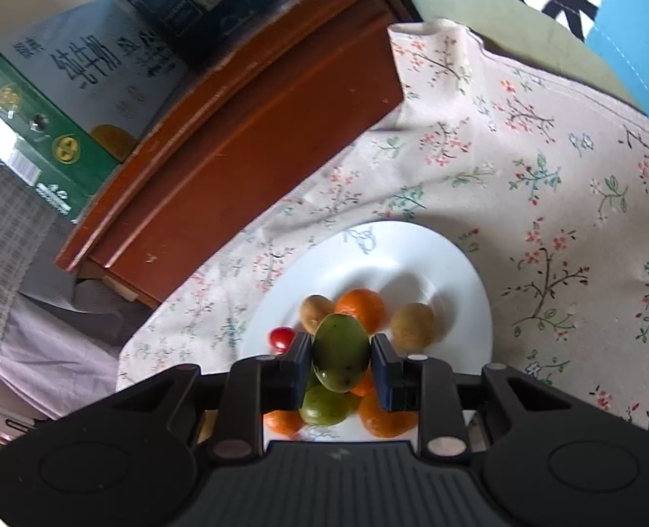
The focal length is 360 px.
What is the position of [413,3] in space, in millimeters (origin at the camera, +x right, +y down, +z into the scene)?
(81, -242, 267)

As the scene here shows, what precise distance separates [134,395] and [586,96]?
0.212 metres

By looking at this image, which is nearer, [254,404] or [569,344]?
[254,404]

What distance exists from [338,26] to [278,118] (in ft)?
0.341

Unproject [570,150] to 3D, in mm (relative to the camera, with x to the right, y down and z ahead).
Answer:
(150, -69, 178)

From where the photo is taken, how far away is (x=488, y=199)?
23.7 cm

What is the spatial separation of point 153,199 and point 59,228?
428 mm

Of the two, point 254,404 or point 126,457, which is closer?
point 126,457

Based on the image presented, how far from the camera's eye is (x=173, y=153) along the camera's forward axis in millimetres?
317

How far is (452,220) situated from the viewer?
0.821 feet

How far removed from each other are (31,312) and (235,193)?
45.8 centimetres

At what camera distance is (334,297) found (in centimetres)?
28.0

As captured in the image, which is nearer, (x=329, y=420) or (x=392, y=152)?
(x=329, y=420)

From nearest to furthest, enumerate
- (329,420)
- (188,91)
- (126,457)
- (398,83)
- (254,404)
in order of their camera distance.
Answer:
(126,457)
(254,404)
(329,420)
(188,91)
(398,83)

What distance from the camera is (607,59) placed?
3.97 inches

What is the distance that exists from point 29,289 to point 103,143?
392 millimetres

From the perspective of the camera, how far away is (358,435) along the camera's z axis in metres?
0.208

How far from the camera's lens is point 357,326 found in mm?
144

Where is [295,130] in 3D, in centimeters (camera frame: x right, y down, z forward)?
(-2.9, -12.8, 33.4)

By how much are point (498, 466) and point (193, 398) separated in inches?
2.70

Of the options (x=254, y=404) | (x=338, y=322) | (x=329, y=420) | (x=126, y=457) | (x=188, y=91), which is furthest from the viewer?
(x=188, y=91)

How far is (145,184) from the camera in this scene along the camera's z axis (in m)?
0.332

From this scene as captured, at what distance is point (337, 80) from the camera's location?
307 millimetres
